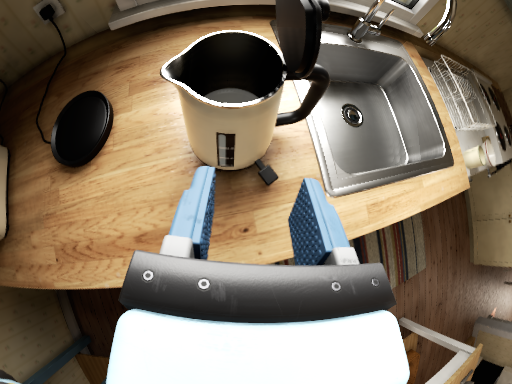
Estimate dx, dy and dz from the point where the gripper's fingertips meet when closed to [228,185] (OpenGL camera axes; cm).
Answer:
(-4.9, 1.4, -24.6)

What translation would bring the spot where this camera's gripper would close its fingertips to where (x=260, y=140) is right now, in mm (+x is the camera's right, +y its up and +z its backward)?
(7, 75, -159)

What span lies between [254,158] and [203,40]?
0.658 feet

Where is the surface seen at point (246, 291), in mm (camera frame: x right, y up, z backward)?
(-3, -30, -58)

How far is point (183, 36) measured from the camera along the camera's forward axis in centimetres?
41.2

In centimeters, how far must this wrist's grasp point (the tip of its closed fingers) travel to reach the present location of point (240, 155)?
18.7

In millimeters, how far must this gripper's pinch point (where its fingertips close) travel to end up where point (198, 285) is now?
80

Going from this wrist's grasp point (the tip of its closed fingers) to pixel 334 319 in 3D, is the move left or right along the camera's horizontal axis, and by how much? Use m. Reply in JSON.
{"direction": "right", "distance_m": 0.025}

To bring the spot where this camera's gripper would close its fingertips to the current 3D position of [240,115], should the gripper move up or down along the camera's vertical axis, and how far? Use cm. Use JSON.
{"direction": "up", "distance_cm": 8.1}

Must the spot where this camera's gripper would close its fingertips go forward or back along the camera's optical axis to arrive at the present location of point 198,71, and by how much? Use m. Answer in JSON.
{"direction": "forward", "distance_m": 0.130}

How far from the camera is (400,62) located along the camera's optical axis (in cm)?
52.9

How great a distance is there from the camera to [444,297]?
4.635ft

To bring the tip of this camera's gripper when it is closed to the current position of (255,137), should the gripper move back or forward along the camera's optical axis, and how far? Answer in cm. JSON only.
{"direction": "forward", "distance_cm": 13.8}

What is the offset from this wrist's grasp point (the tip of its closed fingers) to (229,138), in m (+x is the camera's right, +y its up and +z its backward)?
(-0.032, 0.068, -0.119)

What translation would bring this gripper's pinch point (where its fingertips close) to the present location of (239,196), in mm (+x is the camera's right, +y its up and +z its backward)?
(-29, -5, -245)

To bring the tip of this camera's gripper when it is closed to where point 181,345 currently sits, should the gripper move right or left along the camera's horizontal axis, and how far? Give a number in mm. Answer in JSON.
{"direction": "left", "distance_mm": 19}

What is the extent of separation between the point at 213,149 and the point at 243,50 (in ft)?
0.485

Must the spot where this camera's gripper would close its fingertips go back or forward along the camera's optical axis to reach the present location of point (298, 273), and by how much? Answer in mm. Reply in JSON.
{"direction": "back", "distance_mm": 66}

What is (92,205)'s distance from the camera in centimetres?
33.6

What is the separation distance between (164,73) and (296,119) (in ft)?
0.769
